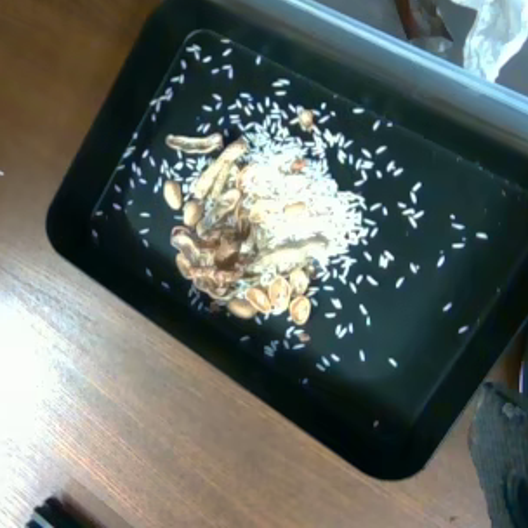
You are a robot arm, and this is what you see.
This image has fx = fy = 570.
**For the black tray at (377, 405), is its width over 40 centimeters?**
no

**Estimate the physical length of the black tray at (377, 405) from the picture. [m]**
0.281 meters

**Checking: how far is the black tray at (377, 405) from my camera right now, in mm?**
340 millimeters

